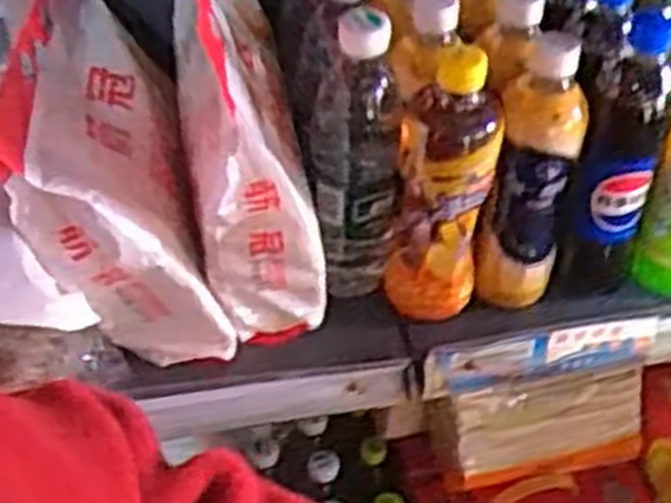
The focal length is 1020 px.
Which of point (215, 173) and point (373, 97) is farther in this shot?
point (373, 97)

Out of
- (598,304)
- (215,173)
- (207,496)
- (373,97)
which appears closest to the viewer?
(207,496)

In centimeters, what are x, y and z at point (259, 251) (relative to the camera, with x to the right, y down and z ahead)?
(-4.8, 0.0, 66.7)

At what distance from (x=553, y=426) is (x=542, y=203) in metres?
0.460

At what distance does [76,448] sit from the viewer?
34.4 cm

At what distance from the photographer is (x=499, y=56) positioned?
71.2cm

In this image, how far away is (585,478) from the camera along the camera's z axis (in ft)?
3.727

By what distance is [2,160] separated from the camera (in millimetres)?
593

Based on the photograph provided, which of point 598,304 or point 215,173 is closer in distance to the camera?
point 215,173

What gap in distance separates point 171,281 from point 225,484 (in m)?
0.322

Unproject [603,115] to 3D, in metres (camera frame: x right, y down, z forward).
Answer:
(0.182, -0.092, 0.684)

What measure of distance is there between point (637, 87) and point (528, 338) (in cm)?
19.6

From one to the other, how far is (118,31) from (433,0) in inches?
9.76

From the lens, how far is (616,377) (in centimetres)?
110.3

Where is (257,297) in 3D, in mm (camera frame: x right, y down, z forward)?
(-53, 32, 704)

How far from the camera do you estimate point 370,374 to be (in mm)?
730

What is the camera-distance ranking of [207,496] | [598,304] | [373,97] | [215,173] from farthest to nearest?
[598,304] → [373,97] → [215,173] → [207,496]

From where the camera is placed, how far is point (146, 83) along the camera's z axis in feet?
2.526

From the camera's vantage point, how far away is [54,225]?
63.7 centimetres

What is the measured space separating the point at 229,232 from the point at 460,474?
21.11 inches

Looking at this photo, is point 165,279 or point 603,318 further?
point 603,318

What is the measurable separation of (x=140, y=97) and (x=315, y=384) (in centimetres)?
24.0

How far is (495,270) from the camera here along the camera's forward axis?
0.745 m
